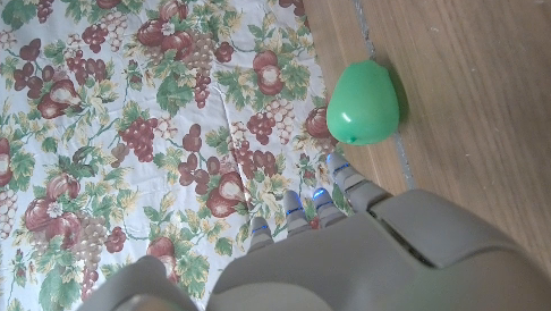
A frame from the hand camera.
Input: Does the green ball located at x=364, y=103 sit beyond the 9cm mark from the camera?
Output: yep
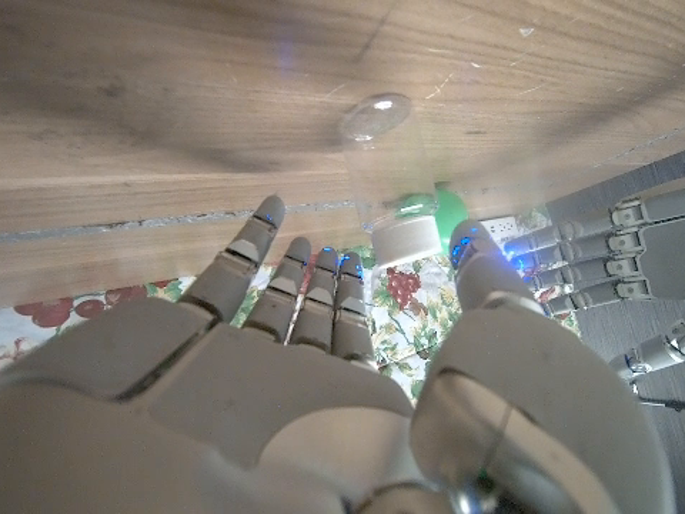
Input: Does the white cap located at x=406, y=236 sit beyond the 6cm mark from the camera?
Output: yep
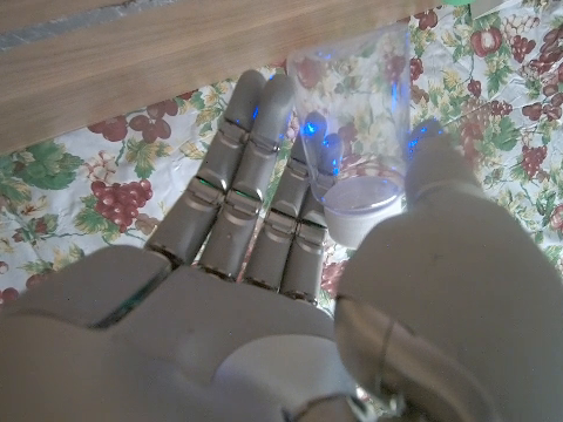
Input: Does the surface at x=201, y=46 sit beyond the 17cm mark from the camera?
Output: yep
